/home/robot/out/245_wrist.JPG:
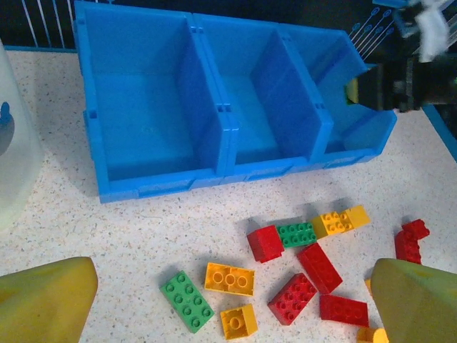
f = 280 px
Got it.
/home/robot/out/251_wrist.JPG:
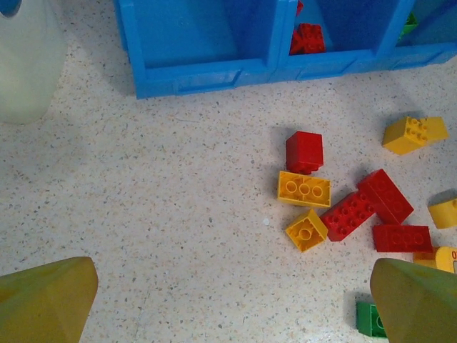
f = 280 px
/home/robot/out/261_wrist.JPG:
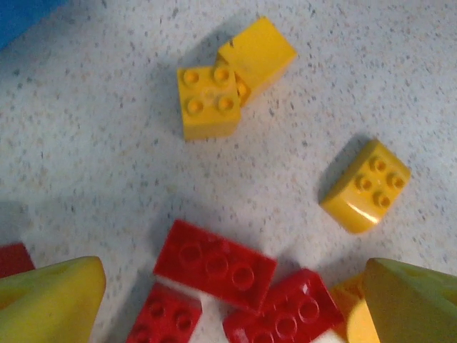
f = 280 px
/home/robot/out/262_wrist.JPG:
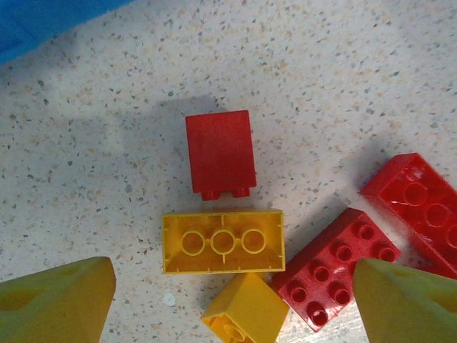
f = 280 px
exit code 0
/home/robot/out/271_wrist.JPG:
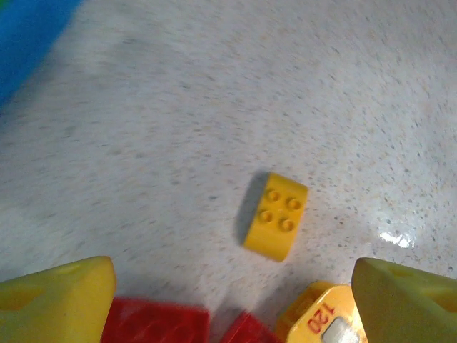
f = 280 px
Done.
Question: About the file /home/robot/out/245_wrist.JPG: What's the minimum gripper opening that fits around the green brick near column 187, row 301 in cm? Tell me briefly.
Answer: Around 3.2cm, I'd say.

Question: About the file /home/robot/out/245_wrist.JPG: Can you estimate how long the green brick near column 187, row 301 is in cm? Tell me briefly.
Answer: I make the green brick near column 187, row 301 about 6.3cm.

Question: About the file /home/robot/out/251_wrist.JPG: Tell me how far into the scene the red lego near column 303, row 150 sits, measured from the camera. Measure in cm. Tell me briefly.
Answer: Roughly 31.4cm.

